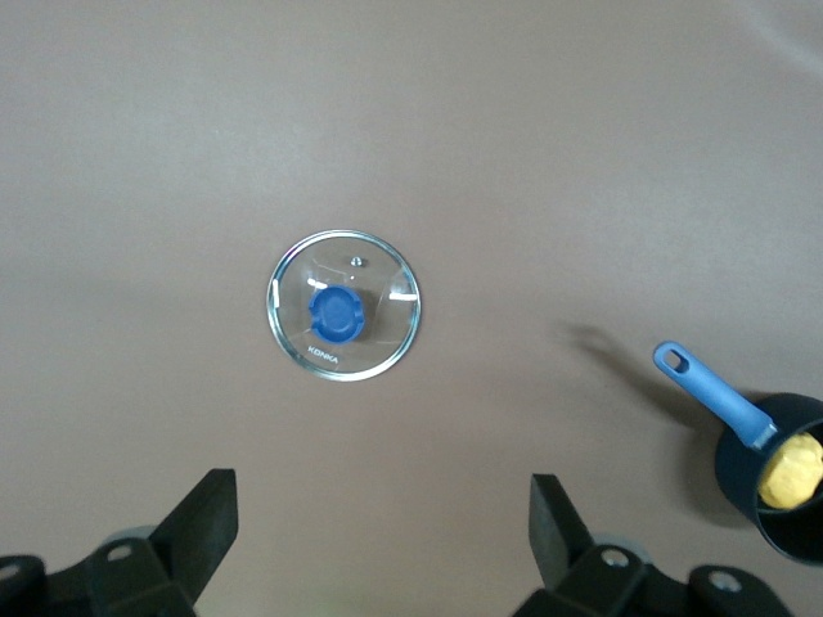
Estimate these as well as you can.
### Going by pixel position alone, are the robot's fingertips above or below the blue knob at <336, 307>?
In the photo, the robot's fingertips are below the blue knob at <336, 307>.

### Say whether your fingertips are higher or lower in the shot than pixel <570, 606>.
The fingertips are higher in the shot.

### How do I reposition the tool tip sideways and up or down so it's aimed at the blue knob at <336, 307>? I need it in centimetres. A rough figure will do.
Shift it 7 centimeters left and 4 centimeters up.

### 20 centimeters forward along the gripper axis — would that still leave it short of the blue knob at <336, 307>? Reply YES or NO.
YES

